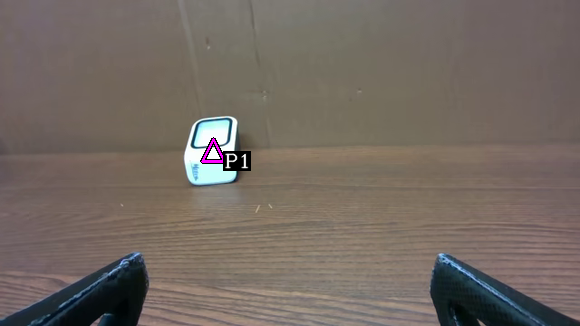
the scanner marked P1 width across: 9.4 centimeters
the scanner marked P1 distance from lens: 51.6 centimeters
